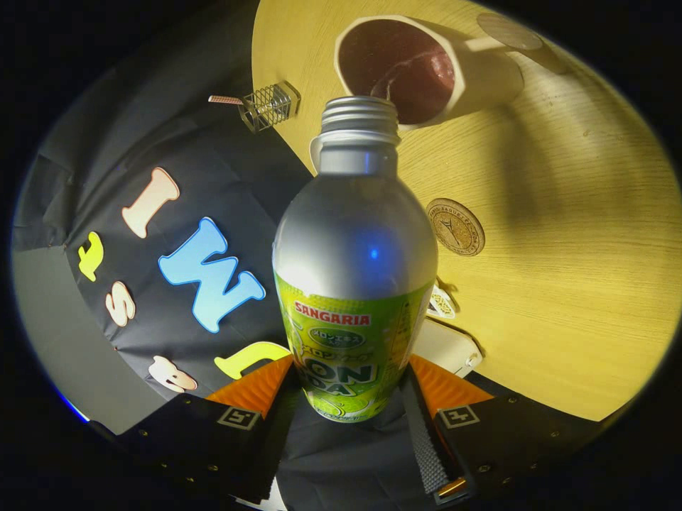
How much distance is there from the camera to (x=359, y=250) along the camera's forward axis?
68 millimetres

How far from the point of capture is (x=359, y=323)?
0.08m

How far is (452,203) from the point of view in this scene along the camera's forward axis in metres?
0.29

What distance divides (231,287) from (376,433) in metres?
1.02

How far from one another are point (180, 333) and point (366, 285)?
938 millimetres

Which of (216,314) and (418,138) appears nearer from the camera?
(418,138)

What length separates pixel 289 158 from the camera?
68.8cm

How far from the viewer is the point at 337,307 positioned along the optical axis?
0.07 meters

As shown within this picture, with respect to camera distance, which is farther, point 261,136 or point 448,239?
point 261,136

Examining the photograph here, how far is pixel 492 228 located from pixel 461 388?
9.69 inches

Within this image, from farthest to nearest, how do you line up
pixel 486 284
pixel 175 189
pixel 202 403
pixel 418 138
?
pixel 175 189, pixel 486 284, pixel 418 138, pixel 202 403

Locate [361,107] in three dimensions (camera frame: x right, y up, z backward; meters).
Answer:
(0.006, 0.058, -0.064)

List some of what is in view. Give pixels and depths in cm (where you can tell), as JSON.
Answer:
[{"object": "bottle", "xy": [355, 284], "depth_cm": 6.9}, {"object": "round engraved coaster", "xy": [455, 226], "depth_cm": 31.3}, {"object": "pale wooden bench", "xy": [565, 234]}, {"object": "cup", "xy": [430, 67]}, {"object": "small wire basket", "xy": [270, 105]}]

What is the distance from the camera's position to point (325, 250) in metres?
0.07

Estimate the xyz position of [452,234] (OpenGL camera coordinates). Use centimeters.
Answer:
(17.3, 3.9, -33.3)

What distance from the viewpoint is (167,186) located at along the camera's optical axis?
631 millimetres

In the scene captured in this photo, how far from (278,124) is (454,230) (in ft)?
1.87

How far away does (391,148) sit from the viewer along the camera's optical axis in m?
0.07
